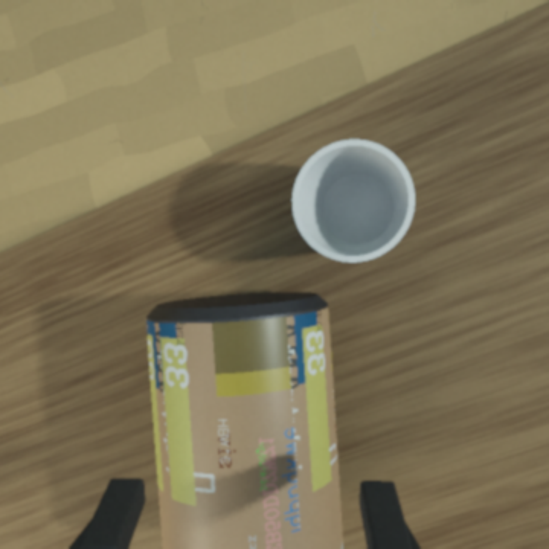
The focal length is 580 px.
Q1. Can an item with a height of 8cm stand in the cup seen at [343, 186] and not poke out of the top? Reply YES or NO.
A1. NO

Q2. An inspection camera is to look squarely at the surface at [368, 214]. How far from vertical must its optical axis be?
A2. 0°

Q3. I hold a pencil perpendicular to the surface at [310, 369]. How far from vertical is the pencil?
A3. 58°

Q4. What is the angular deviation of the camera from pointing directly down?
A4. 11°

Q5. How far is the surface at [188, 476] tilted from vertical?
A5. 68°

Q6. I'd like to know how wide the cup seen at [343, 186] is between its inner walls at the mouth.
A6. 4cm

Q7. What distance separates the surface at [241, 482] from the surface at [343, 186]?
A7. 13cm

